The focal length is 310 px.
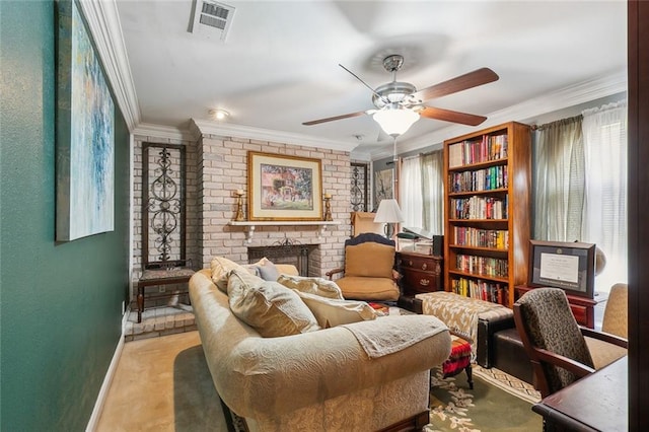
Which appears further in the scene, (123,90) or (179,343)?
(179,343)

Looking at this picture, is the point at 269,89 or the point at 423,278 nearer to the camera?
the point at 269,89

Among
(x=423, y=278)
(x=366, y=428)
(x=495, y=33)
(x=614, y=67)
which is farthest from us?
(x=423, y=278)

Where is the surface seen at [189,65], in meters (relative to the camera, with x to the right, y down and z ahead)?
(-1.07, -1.19, 2.43)

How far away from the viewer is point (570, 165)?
2.89 metres

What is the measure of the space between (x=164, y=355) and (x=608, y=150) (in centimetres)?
434

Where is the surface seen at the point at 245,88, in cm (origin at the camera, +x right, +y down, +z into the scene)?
(-73, -118, 285)

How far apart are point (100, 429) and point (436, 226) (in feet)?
13.1

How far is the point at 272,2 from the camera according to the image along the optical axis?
5.71ft

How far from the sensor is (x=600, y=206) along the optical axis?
269 cm

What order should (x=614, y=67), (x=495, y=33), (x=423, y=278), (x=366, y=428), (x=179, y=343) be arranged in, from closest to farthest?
(x=366, y=428) < (x=495, y=33) < (x=614, y=67) < (x=179, y=343) < (x=423, y=278)

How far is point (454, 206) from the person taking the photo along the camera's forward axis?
377 cm

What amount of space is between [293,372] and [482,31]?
2.28 m

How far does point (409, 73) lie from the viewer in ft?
8.36

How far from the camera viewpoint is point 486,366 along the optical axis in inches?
99.7

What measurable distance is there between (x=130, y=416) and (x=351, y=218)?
3.80 m

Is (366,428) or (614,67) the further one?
(614,67)

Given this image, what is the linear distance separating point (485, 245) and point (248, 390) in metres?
3.08

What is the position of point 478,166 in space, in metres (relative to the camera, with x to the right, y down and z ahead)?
(1.75, -0.56, 3.51)

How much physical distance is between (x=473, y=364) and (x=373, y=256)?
1896mm

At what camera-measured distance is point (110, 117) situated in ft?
7.11

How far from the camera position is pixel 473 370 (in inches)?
98.8

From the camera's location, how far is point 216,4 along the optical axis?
1.75 m
